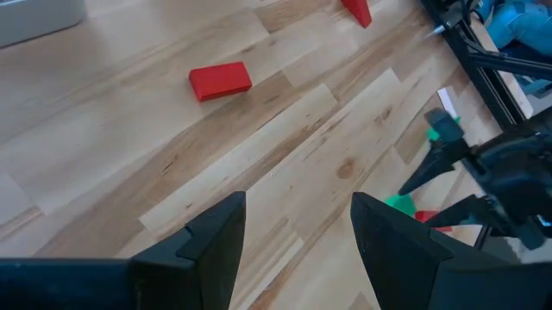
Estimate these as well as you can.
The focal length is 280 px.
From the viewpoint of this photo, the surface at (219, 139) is 29.6 centimeters away.
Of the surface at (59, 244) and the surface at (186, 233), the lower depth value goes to the surface at (186, 233).
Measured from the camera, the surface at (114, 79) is 26.2 centimeters away.
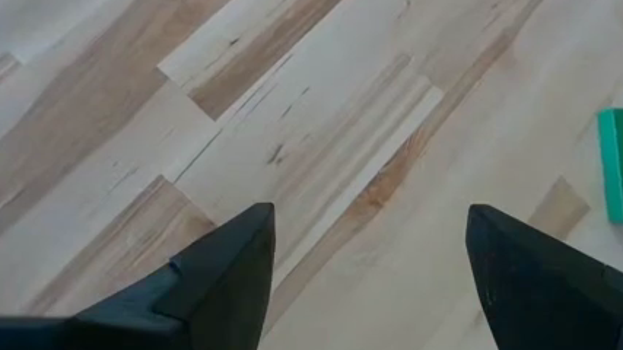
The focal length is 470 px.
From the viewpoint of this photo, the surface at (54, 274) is 24.6 centimeters away.
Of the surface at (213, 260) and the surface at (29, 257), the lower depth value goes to the surface at (213, 260).
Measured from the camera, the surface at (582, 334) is 6.7 centimeters away.
